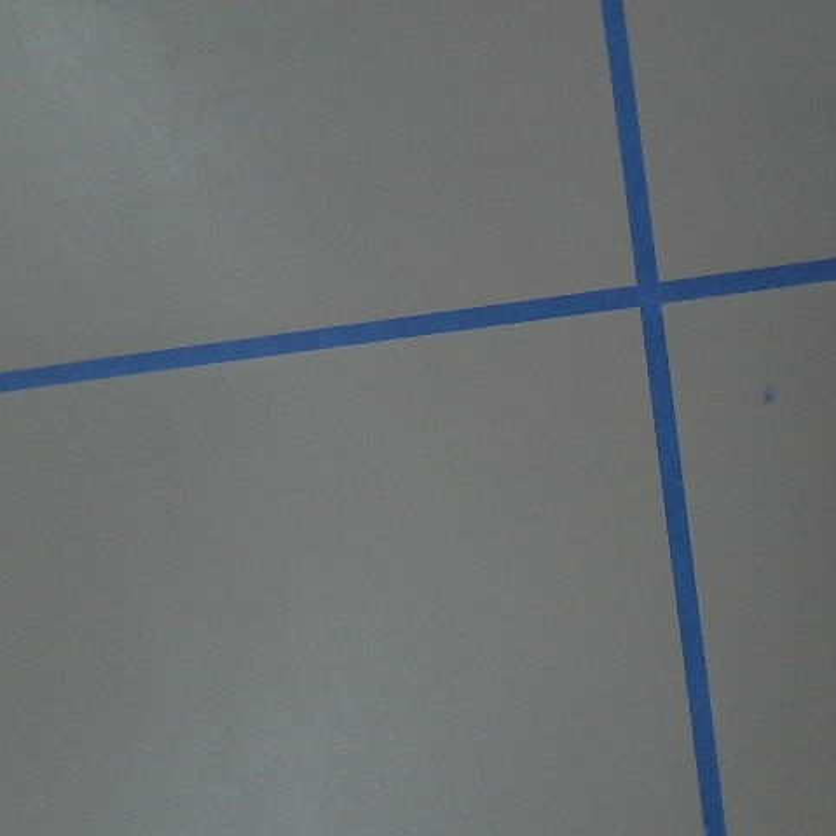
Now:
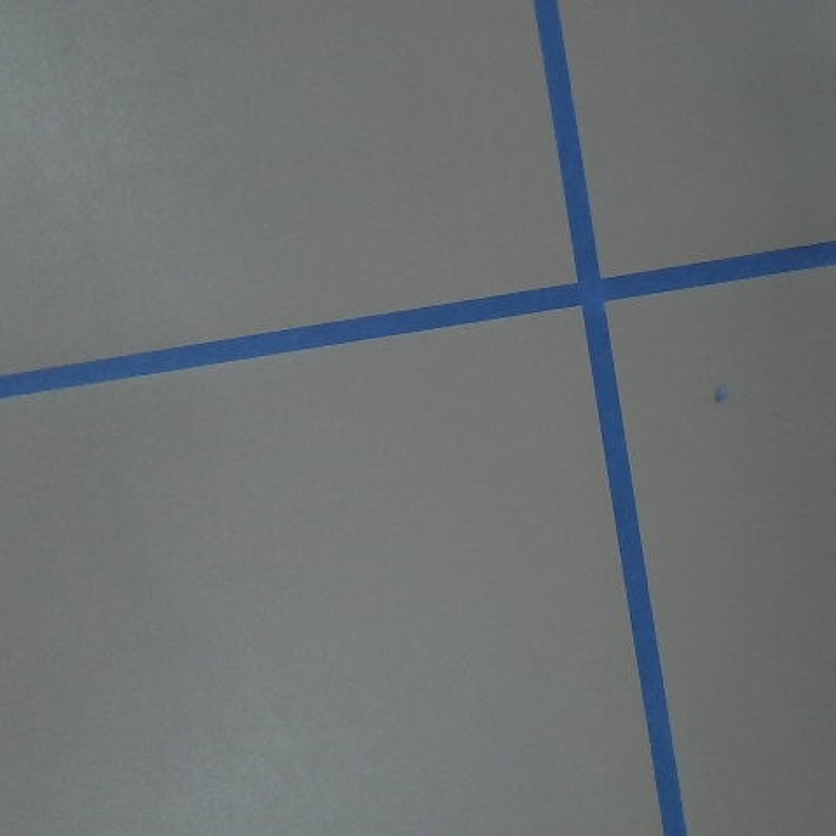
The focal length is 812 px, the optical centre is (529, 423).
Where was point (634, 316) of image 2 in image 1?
[689, 318]
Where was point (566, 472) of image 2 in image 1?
[620, 463]
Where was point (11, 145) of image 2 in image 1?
[120, 148]
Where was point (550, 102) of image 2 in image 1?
[616, 115]
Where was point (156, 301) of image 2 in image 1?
[246, 293]
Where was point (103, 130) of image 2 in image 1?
[204, 135]
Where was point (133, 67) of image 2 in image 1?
[232, 78]
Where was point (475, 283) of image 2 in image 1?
[540, 284]
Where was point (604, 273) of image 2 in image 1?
[662, 276]
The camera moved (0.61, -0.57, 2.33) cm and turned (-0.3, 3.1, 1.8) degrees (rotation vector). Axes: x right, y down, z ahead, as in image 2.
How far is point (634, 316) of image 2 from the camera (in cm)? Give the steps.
Match in image 1: (689, 318)
Lens distortion: small
Without the rotation = (689, 318) rotated by (0.3, -3.1, -1.8) degrees = (641, 310)
Shift in x = 641 - 634 = 7 px, too small to triangulate
Estimated depth: about 35.4 cm
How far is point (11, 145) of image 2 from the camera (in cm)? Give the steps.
Match in image 1: (120, 148)
Lens distortion: small
Without the rotation = (120, 148) rotated by (0.3, -3.1, -1.8) degrees = (54, 149)
Shift in x = 54 - 11 = 43 px
Pixels from centre = 54 - 529 = -475 px
Depth = (focal length * move right - pixels from centre * move ahead) / shift = (812 * 0.61 - (-475) * 2.33) / 43 = (495.32 - (-1106.75)) / 43 = 1602.07 / 43 = 37.3 cm
